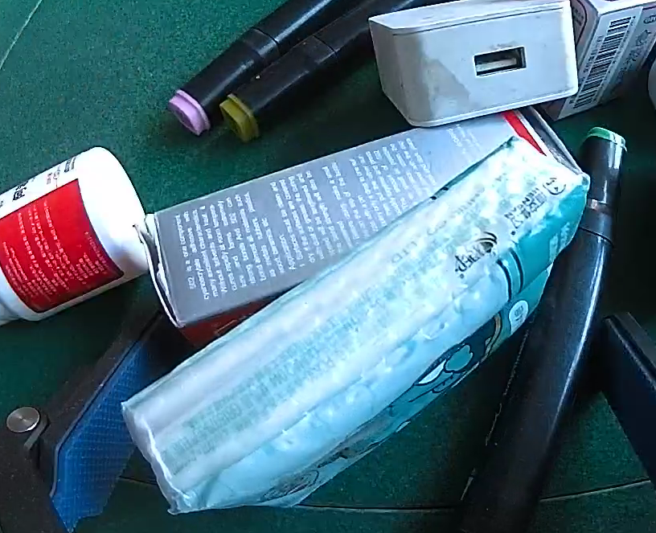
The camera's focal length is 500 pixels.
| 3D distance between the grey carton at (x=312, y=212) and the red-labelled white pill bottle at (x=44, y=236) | 6 cm |
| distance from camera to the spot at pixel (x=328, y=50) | 13 cm |
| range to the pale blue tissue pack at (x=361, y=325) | 8 cm |
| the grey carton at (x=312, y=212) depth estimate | 10 cm |
